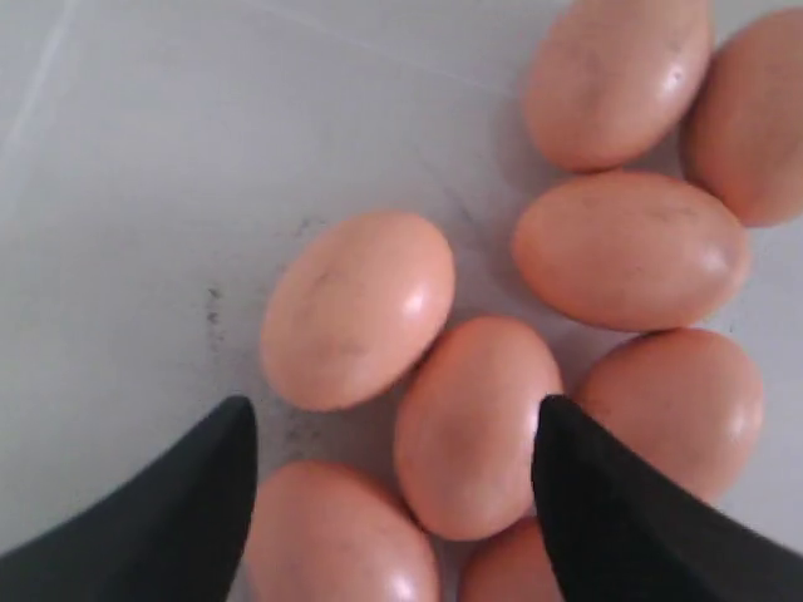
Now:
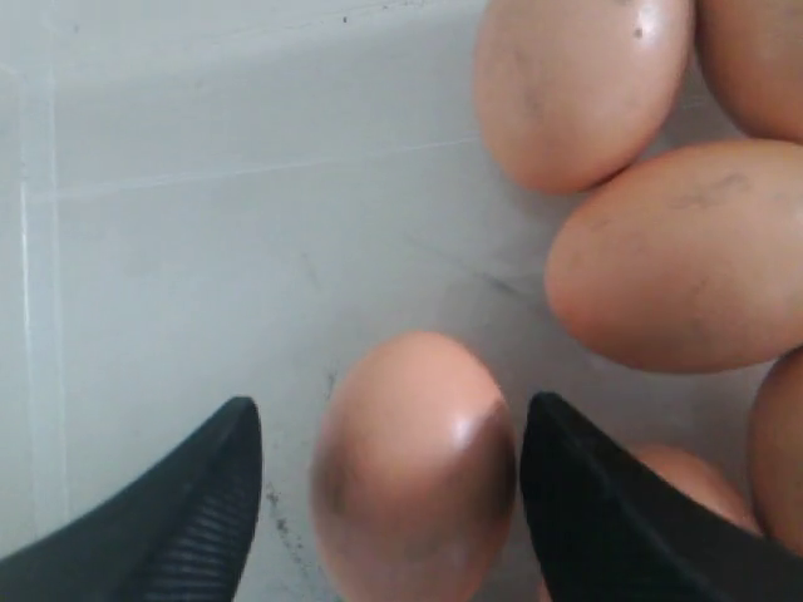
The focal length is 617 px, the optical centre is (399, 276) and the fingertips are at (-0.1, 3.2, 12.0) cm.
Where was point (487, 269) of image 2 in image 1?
[461, 195]
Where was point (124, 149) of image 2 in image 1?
out of view
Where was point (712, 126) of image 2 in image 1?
[664, 163]
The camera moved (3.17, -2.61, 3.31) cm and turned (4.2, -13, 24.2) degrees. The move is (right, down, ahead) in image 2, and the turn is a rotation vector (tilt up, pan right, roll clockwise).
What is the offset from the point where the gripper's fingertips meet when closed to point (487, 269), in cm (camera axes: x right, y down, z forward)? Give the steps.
Match in image 1: (461, 195)
Lens distortion: small
Without the rotation = (461, 195) rotated by (-4.2, 13, -24.2) degrees = (571, 188)
Shift in x = 571 − 487 = 84 px
Pixels from centre = 571 − 399 = 172 px
Depth = (focal length × move right − pixels from centre × move ahead) ÷ shift = (617 × 3.17 − 172 × 3.31) ÷ 84 = (1955.89 − 569.32) ÷ 84 = 1386.57 ÷ 84 = 16.5 cm
Right of the camera = (x − centre x) × depth ÷ focal length = (487 − 399) × 16.5 ÷ 617 = 2.4 cm
Down from the camera = (y − centre y) × depth ÷ focal length = (269 − 276) × 16.5 ÷ 617 = -0.2 cm
From the fingertips = (right, down, depth) − fingertips = (2.4, -0.2, 16.5) − (-0.1, 3.2, 12.0) = (2.5, -3.4, 4.5) cm
Is that point where the fingertips would close? no
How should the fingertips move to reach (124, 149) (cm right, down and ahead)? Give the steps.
Match in image 1: out of view, so can't triangulate
Depth by eye ≈ 20.1 cm
Right of the camera = (x − centre x) × depth ÷ focal length = (124 − 399) × 20.1 ÷ 617 = -9.0 cm
Down from the camera = (y − centre y) × depth ÷ focal length = (149 − 276) × 20.1 ÷ 617 = -4.1 cm
From the fingertips = (right, down, depth) − fingertips = (-9.0, -4.1, 20.1) − (-0.1, 3.2, 12.0) = (-8.9, -7.3, 8.1) cm
Is that point where the fingertips would close? no
